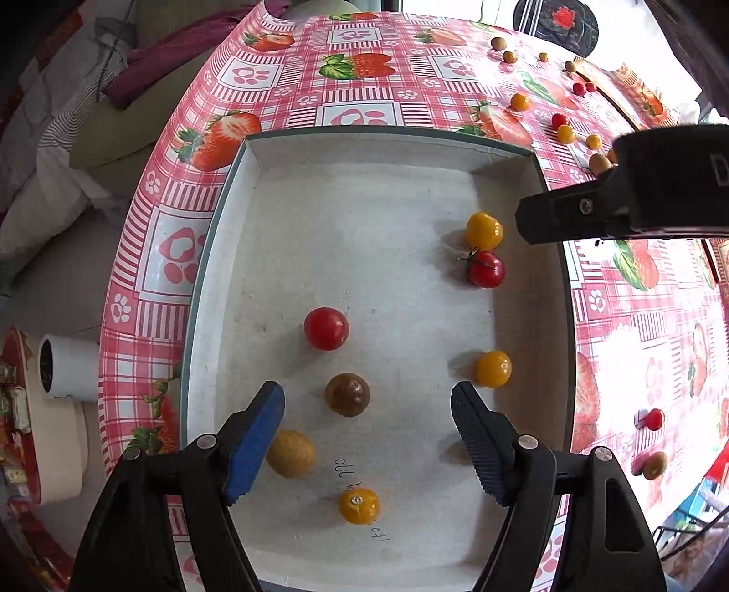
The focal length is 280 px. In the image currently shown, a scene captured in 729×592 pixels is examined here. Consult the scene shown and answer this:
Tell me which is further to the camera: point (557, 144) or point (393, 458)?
point (557, 144)

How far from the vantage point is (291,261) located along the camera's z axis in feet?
0.56

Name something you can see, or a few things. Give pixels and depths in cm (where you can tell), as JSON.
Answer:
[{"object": "dark brown tomato", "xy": [347, 394], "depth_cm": 13.2}, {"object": "stemmed red tomato", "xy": [486, 269], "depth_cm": 14.8}, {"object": "yellow tomato", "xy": [483, 231], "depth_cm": 15.3}, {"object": "shallow white box", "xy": [365, 150], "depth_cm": 17.8}, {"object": "white cup", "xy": [69, 369]}]

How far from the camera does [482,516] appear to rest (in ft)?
0.43

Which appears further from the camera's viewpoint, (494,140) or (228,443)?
(494,140)

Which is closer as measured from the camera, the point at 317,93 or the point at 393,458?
the point at 393,458

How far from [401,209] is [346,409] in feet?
0.42

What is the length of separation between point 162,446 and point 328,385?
0.13 metres

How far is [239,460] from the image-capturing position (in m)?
0.07

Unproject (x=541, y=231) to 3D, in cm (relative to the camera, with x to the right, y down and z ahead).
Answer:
(6.6, -3.0, 8.9)

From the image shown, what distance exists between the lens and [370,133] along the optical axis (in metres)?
0.16

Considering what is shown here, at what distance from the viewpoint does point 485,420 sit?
8.2cm

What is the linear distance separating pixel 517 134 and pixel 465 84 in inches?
3.57

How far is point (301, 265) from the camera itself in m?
0.17

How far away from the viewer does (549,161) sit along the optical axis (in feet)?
0.64

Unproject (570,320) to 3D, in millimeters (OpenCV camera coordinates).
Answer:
(112, 5, 126)

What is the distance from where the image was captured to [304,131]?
0.527 feet

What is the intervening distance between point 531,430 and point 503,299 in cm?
8.5
